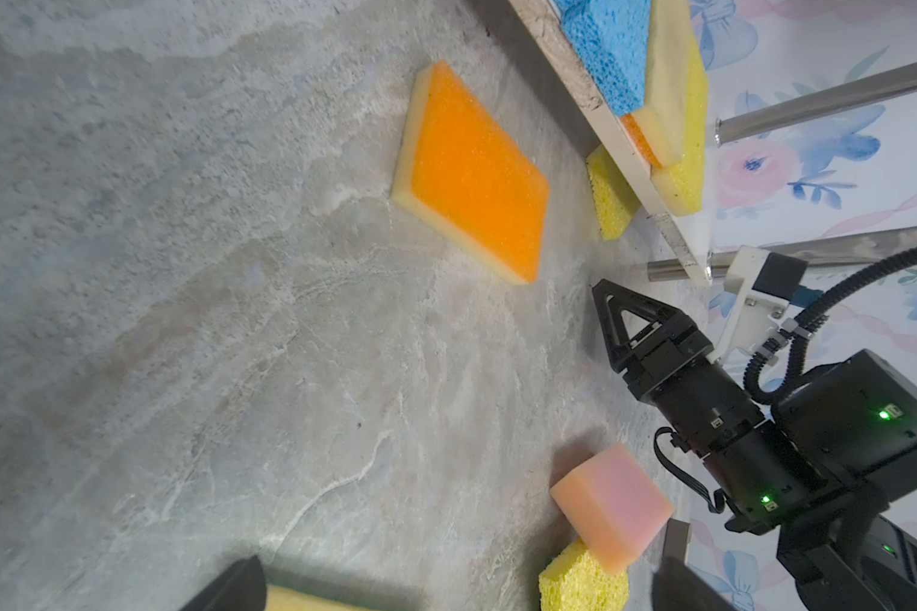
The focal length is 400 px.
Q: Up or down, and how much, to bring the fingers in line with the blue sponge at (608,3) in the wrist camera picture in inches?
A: up 5.6
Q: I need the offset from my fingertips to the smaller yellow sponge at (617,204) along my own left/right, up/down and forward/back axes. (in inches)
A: right 6.3, up 1.1, forward 13.5
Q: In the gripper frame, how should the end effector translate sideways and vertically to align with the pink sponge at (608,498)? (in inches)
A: right 4.8, down 6.0
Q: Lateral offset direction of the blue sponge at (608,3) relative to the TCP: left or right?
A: right
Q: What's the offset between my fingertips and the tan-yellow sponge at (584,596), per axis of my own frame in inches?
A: right 3.9, down 8.0, forward 5.2
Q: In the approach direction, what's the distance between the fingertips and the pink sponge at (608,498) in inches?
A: 6.7
